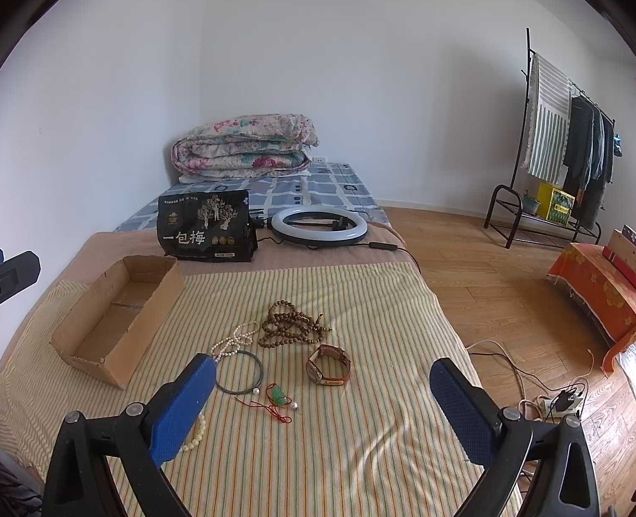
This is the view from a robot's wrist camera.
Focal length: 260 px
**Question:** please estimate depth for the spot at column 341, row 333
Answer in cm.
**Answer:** About 38.3 centimeters

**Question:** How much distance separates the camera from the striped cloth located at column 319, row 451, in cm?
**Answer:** About 22.5 centimeters

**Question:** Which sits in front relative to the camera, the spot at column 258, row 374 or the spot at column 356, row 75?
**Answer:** The spot at column 258, row 374

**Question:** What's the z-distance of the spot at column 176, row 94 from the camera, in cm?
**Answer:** About 108.5 centimeters

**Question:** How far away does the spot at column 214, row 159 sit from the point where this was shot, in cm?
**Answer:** About 117.5 centimeters

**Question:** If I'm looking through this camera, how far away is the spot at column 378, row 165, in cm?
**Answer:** About 173.3 centimeters

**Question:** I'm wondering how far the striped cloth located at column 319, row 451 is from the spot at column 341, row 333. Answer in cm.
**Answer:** About 18.8 centimeters

